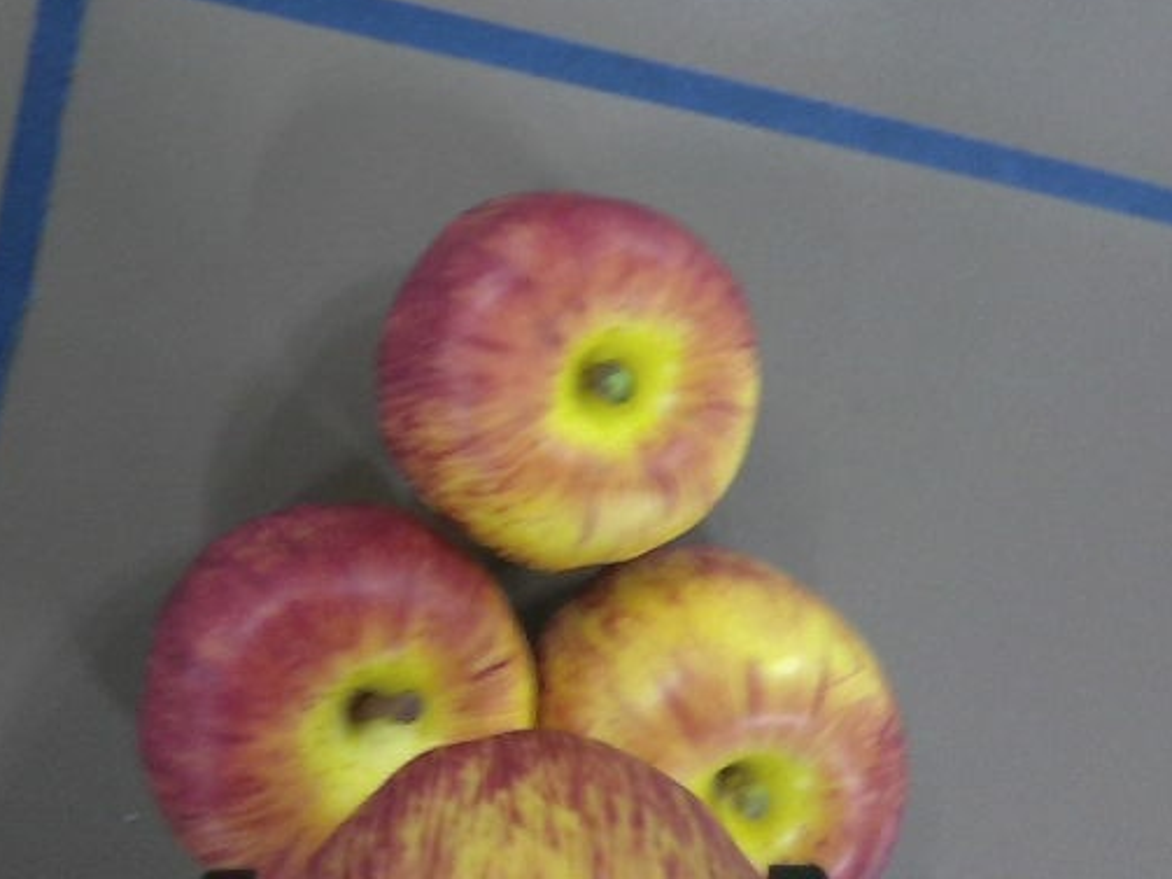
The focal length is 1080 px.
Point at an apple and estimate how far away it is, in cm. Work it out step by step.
Position in the image: (332, 644)
Edge pixels: (146, 769), (481, 567)
Apparent size = sqrt((481 - 146)^2 + (769 - 567)^2) = 391 px
Actual size ≈ 6.8 cm
Distance from the camera = focal length * actual size / apparent size = 1080 * 6.8 / 391 = 18.8 cm
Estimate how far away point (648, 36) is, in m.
0.257
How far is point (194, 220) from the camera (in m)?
0.235
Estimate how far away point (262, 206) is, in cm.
23.8
